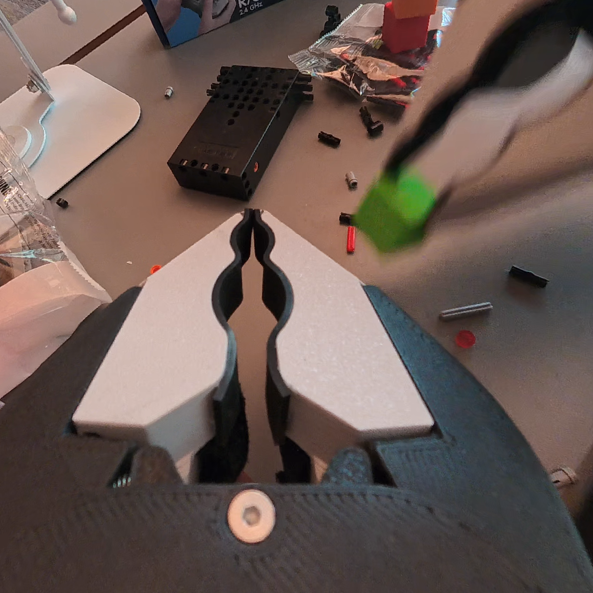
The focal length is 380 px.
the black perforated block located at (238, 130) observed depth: 23.8 centimeters.
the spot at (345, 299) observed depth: 9.3 centimeters.
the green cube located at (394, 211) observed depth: 15.0 centimeters.
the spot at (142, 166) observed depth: 27.1 centimeters.
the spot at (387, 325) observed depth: 8.8 centimeters.
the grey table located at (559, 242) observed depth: 20.7 centimeters.
